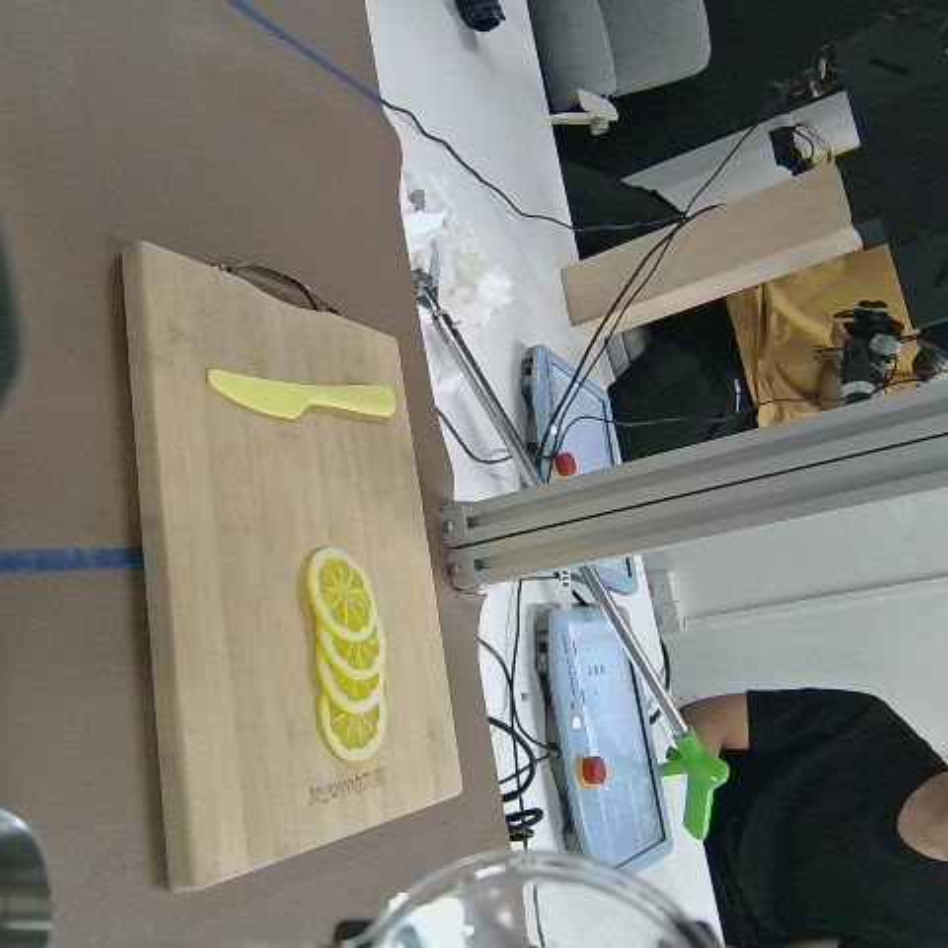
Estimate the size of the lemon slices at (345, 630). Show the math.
Actual size: about 12.4 cm
Endpoints: (338, 550), (358, 760)
Size in pixels = sqrt((358 - 338)^2 + (760 - 550)^2) = 211 px
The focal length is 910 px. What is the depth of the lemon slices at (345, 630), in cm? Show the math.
Distance = focal length * actual size / size in pixels = 910 * 12.4 / 211 = 53.5 cm
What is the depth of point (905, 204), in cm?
112.1
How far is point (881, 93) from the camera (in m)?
1.148
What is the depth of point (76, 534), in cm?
43.3
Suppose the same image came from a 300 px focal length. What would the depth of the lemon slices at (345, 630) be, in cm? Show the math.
Distance = focal length * actual size / size in pixels = 300 * 12.4 / 211 = 17.6 cm
